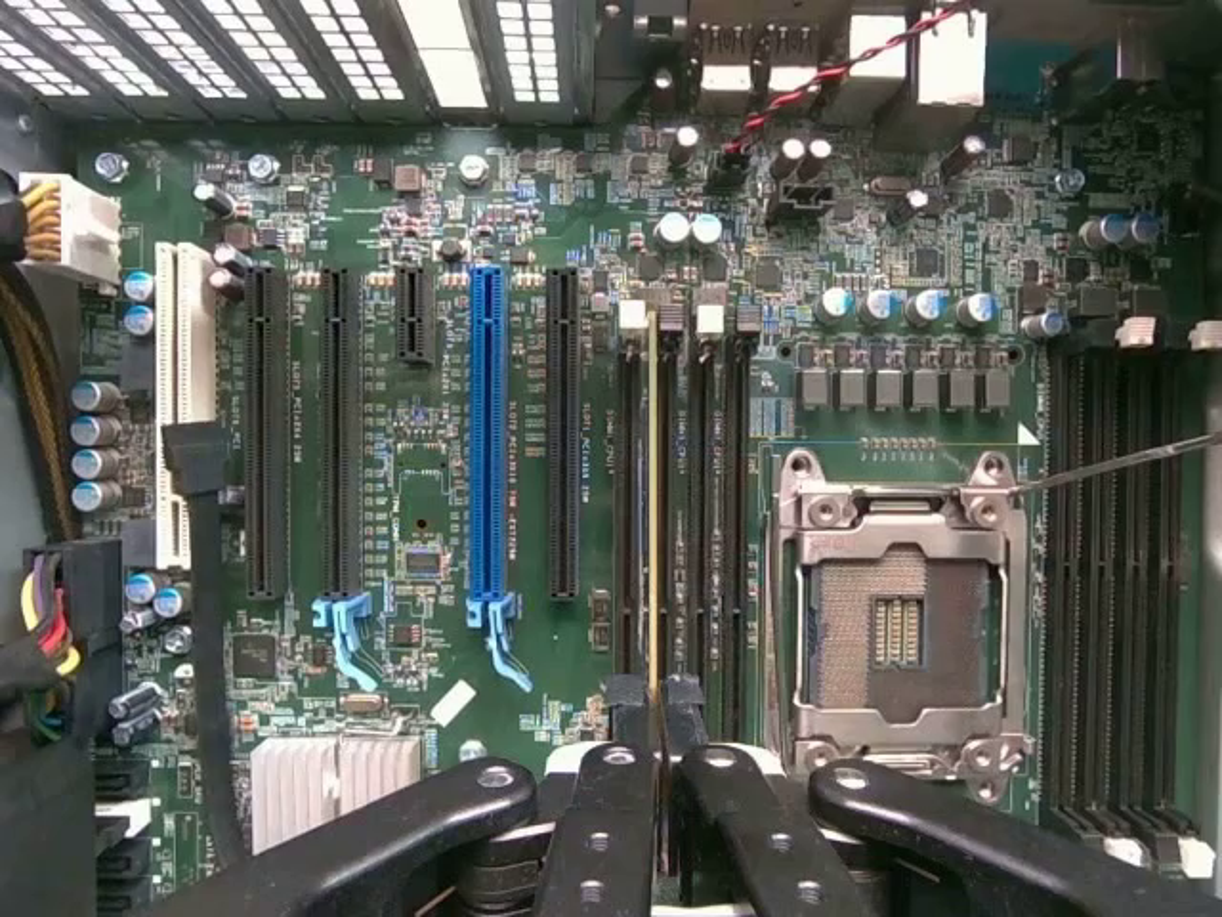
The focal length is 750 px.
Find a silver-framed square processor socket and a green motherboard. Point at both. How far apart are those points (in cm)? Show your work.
Silver-framed square processor socket: pixel (900, 610), depth ≈ 21.5 cm
Green motherboard: pixel (421, 251), depth ≈ 21.2 cm
Offset in the image plane ≈ 17.1 cm
Depth offset = 21.5 - 21.2 = 0.3 cm
Distance = √(offset in the image plane² + depth offset²) = √(17.1² + 0.3²) = 17.1 cm
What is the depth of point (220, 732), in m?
0.206
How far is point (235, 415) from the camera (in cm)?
21.2
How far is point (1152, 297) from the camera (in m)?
0.216
